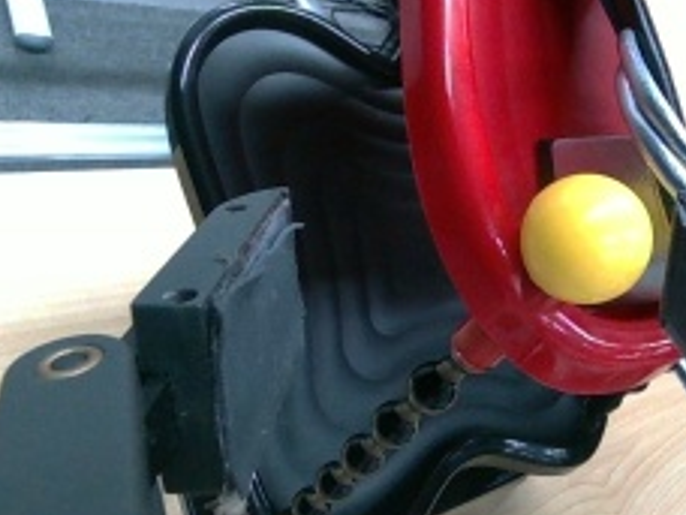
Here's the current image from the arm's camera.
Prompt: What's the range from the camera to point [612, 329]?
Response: 6.7 in.

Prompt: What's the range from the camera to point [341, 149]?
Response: 15.2 in.

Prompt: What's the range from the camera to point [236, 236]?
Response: 3.6 in.

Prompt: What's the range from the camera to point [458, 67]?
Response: 6.6 in.

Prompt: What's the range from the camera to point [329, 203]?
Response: 14.9 in.

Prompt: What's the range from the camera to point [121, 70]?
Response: 60.7 in.

